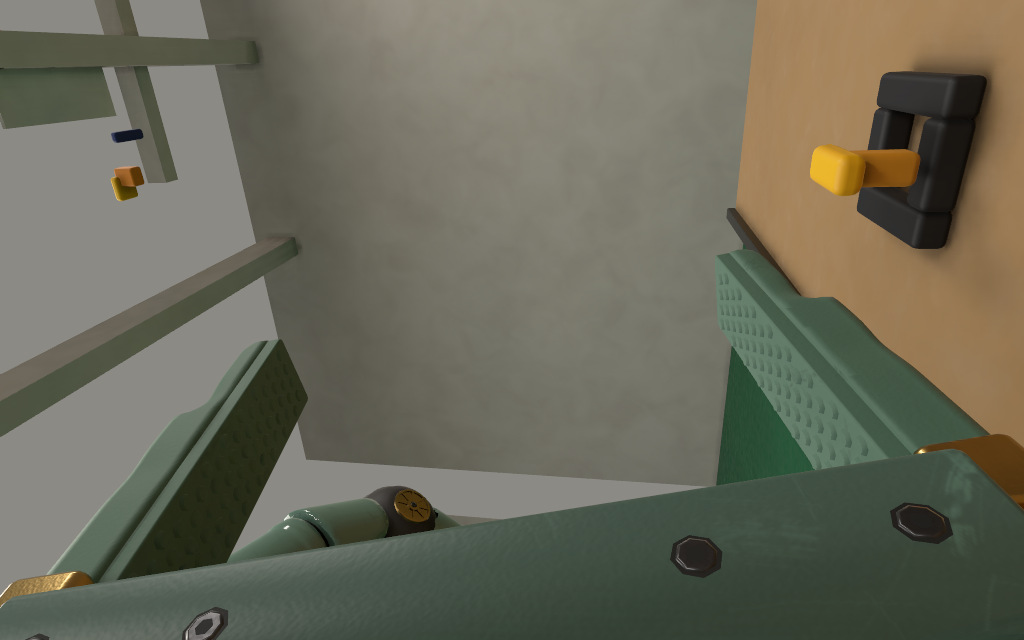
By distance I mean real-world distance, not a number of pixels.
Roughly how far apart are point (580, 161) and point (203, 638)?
4770 mm

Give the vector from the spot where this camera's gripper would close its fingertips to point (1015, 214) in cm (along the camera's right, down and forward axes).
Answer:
(28.6, -6.2, 17.7)

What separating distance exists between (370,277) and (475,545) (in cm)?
544.5

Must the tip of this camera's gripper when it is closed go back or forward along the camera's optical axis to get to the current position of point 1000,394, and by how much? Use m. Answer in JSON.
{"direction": "forward", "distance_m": 0.187}

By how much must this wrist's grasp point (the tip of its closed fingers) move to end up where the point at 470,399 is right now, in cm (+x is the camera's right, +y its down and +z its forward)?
(-39.9, 76.8, 554.3)

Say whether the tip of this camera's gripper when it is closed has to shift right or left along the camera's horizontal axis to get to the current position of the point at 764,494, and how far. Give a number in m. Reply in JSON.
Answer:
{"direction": "right", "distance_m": 0.030}

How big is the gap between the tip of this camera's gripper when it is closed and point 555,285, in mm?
4946

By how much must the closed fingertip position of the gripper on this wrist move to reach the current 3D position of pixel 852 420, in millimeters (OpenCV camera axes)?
(53, 12, -66)

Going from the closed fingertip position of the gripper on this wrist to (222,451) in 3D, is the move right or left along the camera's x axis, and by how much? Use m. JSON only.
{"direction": "left", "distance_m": 0.055}

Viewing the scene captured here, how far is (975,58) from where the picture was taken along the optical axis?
1.215ft

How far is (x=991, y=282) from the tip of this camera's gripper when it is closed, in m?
0.350

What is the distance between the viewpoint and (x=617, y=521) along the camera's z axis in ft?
0.203

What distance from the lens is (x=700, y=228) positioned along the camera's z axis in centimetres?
467.6

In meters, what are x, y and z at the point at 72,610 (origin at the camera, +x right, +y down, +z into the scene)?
(-0.050, 0.033, 0.067)

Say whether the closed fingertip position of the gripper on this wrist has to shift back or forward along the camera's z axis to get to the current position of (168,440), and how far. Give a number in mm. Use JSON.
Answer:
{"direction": "back", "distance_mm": 34}

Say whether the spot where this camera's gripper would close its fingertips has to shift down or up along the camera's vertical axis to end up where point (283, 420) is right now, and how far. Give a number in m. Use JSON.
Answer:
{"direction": "down", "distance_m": 0.022}

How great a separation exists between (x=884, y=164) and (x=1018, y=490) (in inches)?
14.82

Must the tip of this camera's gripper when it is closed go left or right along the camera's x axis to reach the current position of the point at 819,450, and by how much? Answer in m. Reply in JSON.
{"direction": "right", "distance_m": 0.055}

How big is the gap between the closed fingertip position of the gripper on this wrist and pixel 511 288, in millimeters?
5009

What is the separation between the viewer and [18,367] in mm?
3104
